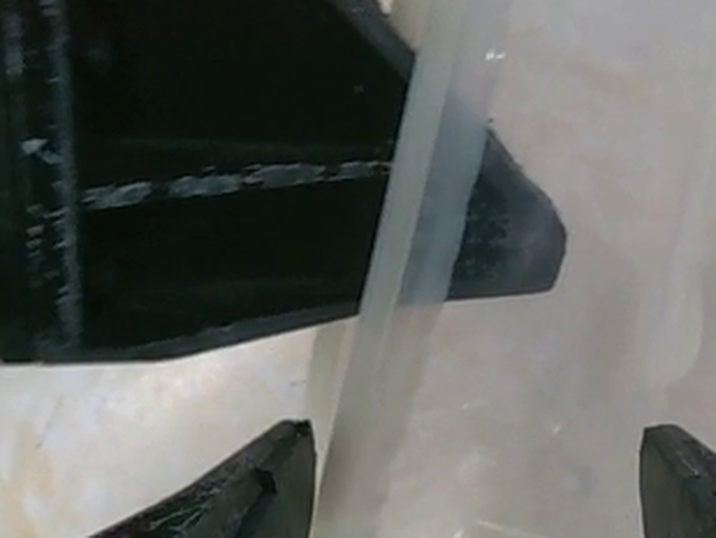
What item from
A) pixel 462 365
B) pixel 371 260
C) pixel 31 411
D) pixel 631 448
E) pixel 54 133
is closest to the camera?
pixel 54 133

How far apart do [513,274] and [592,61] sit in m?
0.176

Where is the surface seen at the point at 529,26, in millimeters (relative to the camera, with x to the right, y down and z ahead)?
(59, -83, 312)

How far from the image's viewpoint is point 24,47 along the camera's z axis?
0.328 feet

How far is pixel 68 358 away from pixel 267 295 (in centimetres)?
2.9

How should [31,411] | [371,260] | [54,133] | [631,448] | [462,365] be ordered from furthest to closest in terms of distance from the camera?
[31,411]
[462,365]
[631,448]
[371,260]
[54,133]

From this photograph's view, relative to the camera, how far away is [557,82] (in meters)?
0.304

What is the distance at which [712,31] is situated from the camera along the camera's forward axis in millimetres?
293

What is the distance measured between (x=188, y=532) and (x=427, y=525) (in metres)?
0.190

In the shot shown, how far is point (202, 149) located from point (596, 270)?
188 millimetres

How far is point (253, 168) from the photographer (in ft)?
0.409

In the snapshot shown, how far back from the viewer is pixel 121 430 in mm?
318

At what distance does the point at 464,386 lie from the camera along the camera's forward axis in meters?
0.287

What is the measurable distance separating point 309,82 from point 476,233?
37 millimetres

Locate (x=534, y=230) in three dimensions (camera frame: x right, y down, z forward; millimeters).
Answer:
(29, -6, 147)

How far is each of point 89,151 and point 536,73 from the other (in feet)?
0.719

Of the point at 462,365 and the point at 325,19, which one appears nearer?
the point at 325,19

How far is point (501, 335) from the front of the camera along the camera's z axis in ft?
0.945

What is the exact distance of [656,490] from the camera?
131 mm

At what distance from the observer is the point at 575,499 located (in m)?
0.268

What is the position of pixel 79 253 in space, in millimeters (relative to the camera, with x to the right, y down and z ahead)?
(-33, -2, 115)

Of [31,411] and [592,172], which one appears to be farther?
[31,411]

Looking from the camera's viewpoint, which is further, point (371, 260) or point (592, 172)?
point (592, 172)
